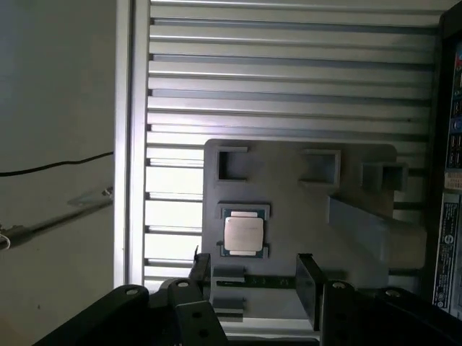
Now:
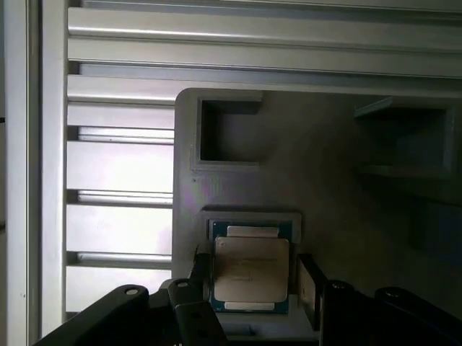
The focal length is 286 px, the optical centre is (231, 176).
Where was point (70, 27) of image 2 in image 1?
[148, 106]
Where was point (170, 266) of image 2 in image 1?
[201, 234]
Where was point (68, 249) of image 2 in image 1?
[145, 224]
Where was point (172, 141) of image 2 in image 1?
[202, 166]
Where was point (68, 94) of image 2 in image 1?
[147, 141]
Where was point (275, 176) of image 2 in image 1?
[256, 185]
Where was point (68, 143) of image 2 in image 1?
[146, 167]
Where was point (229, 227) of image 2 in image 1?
[232, 212]
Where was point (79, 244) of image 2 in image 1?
[151, 221]
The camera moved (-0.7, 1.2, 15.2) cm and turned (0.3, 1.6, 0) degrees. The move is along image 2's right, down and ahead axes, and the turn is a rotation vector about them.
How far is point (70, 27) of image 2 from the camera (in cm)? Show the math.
Same point in image 1: (148, 106)
Lens distortion: small
Corrected for the turn = (148, 106) rotated by (-0.3, -1.6, 0) degrees = (139, 107)
Parallax in y = 107 - 27 = 80 px
Pixels from centre = 107 - 176 = -69 px
Depth = (focal length * move down - pixels from centre * move ahead) / parallax = (286 * 1.2 - (-69) * 15.2) / 80 = (343.2 - (-1048.8)) / 80 = 1392 / 80 = 17.4 cm
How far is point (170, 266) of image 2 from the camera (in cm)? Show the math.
Same point in image 1: (201, 234)
Lens distortion: small
Corrected for the turn = (201, 234) rotated by (-0.3, -1.6, 0) degrees = (193, 236)
Parallax in y = 236 - 266 = -30 px
Pixels from centre = 236 - 176 = 60 px
Depth = (focal length * move down - pixels from centre * move ahead) / parallax = (286 * 1.2 - 60 * 15.2) / (-30) = (343.2 - 912) / (-30) = -568.8 / (-30) = 19.0 cm
